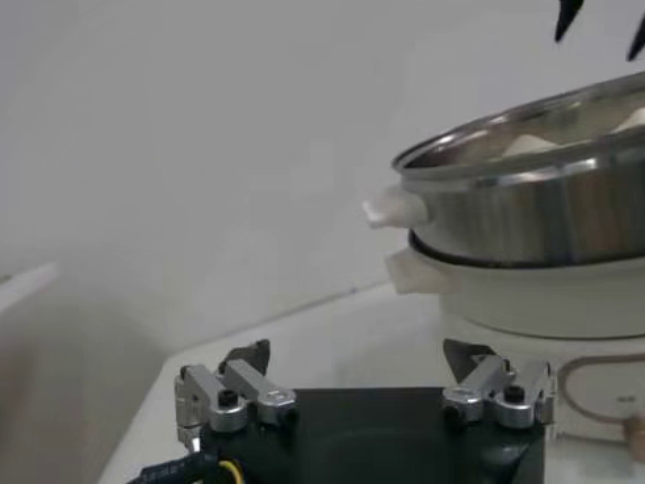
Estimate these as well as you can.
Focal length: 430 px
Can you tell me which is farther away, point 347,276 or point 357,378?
point 347,276
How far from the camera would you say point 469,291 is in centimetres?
32.3
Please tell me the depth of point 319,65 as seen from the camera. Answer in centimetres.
62.2
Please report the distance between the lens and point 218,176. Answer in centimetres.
65.2
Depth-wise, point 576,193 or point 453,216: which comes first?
point 576,193
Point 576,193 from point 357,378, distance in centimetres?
31.5
